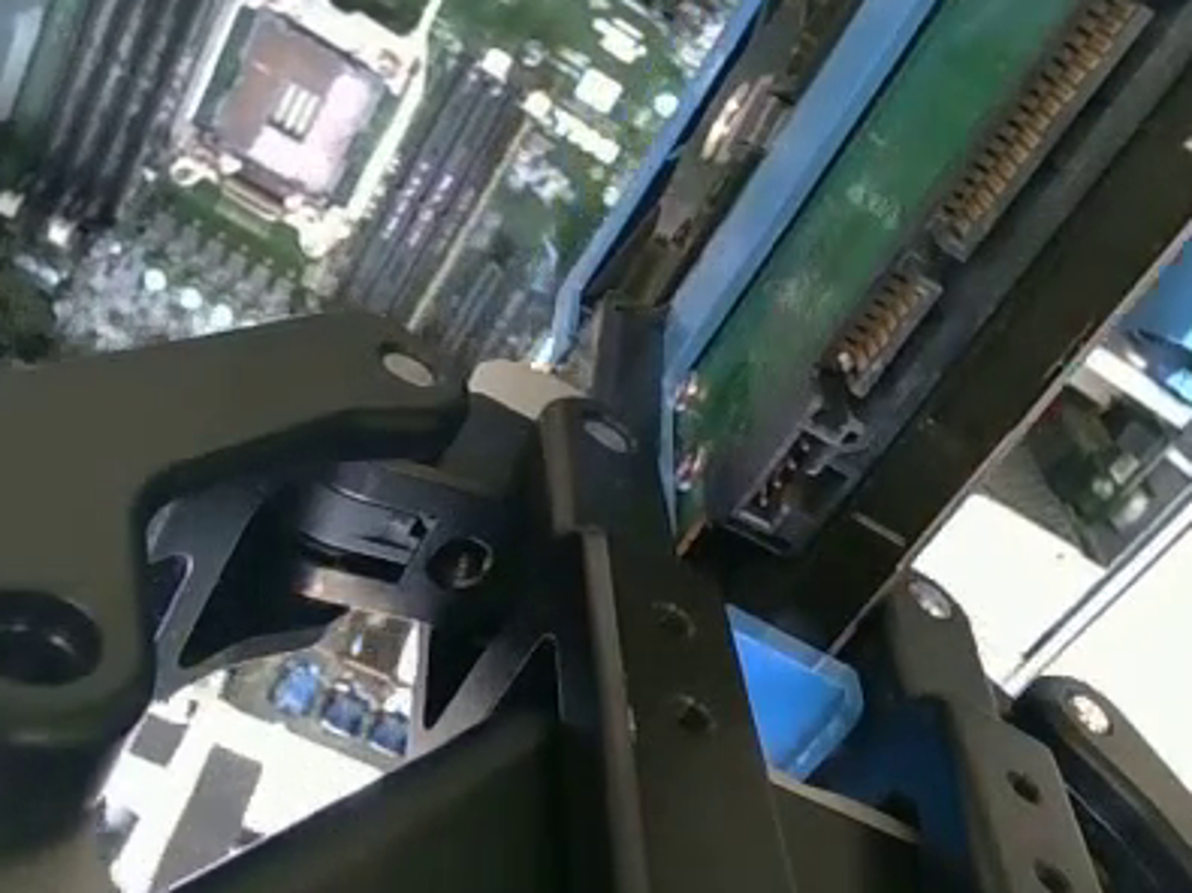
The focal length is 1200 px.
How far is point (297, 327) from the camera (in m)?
0.105
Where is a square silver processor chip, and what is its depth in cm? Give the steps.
Position in the image: (297, 104)
Edges: (256, 181), (325, 43)
Apparent size = √((325 − 256)² + (181 − 43)²) = 154 px
Physical size ≈ 6.3 cm
Depth = focal length × physical size ÷ apparent size = 1200 × 6.3 ÷ 154 = 49.1 cm
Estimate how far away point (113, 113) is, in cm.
46.4
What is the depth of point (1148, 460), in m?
0.398
